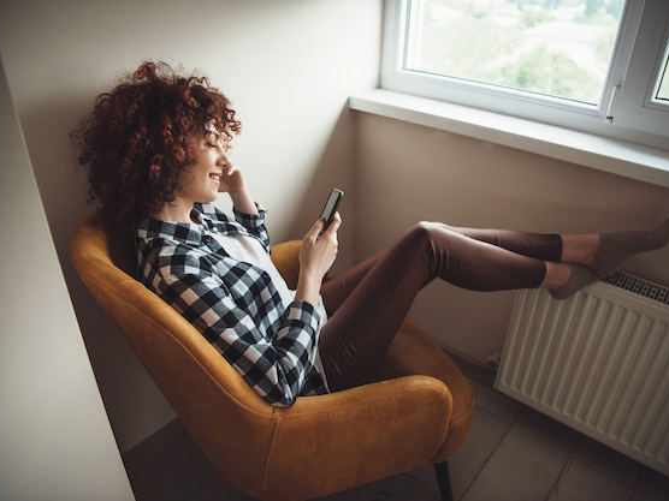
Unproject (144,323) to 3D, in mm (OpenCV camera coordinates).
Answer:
(-317, 123, 838)

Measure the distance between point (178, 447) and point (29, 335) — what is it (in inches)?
39.1

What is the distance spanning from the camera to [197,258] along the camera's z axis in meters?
0.98

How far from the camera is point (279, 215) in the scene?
1.61 m

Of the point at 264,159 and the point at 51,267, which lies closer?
the point at 51,267

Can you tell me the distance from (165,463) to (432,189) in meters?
1.19

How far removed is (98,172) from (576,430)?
59.7 inches

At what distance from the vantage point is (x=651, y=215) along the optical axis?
4.06 feet

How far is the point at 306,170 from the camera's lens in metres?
1.64

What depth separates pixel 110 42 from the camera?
1050mm

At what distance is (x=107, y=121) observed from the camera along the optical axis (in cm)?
100

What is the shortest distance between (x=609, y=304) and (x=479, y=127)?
23.4 inches

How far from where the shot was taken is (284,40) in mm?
1395

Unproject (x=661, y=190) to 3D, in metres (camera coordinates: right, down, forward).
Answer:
(0.81, -0.15, 1.20)

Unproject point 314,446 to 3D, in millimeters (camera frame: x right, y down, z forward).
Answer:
(-38, 376, 951)

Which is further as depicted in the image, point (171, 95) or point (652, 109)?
point (652, 109)

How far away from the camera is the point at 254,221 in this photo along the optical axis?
1.33m

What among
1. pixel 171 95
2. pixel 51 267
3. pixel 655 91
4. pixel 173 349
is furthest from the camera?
pixel 655 91

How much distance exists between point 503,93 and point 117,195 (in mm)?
1148

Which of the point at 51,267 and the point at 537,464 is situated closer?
the point at 51,267

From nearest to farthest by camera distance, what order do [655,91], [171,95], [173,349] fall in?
[173,349] < [171,95] < [655,91]

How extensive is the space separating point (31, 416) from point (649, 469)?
5.27ft

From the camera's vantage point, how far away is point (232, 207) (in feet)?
4.51
